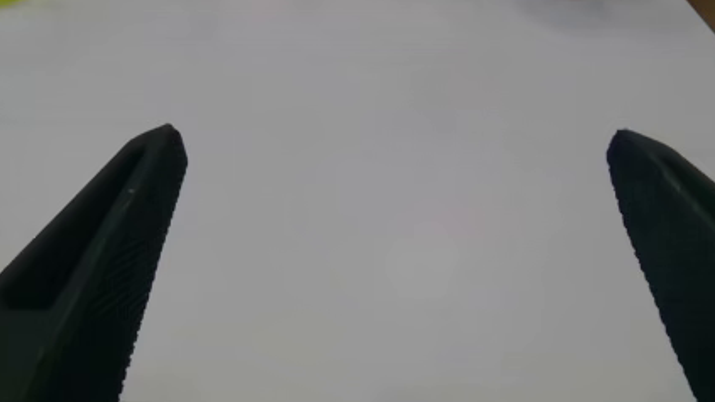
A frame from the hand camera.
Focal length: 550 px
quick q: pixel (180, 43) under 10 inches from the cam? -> nope
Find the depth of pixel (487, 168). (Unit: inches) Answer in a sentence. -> Pixel (487, 168) is at a depth of 12.7 inches.
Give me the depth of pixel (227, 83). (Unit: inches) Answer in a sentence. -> From where the picture was taken, pixel (227, 83) is about 14.3 inches away.
